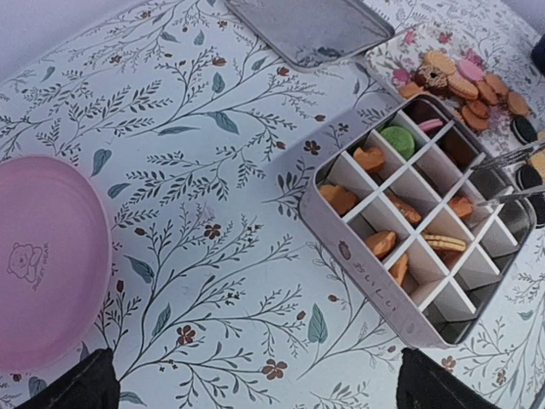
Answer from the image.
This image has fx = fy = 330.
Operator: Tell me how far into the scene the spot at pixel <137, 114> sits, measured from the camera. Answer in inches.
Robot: About 12.5 inches
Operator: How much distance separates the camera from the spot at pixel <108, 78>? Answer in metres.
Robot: About 0.333 metres
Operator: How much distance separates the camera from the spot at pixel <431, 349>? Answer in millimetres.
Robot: About 262 millimetres
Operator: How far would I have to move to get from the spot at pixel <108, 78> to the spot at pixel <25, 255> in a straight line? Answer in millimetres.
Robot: About 215 millimetres
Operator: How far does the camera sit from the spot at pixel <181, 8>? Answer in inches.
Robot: About 15.4 inches
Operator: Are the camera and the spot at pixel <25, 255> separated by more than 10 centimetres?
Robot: Yes
